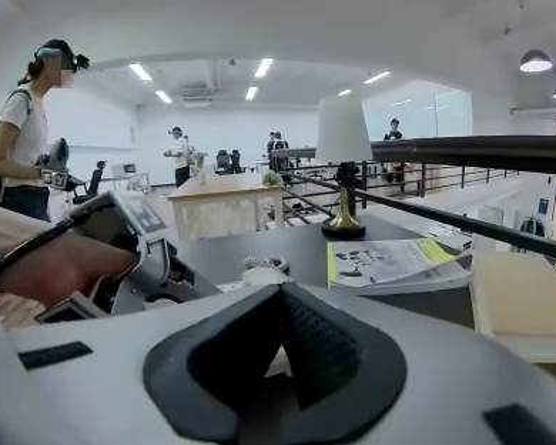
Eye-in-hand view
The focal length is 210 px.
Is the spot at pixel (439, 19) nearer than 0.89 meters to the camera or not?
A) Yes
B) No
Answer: B)
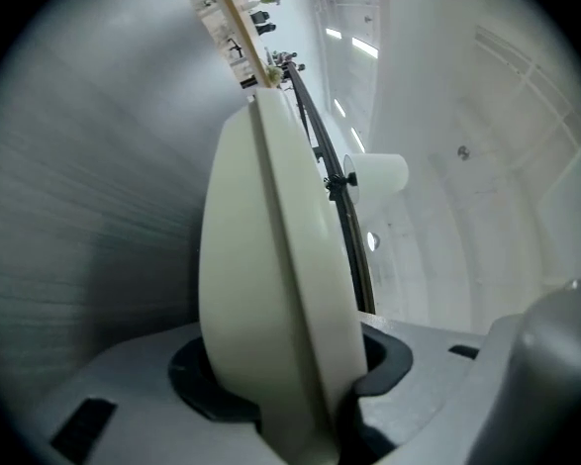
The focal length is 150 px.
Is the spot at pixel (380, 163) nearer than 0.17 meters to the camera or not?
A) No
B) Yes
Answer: A)
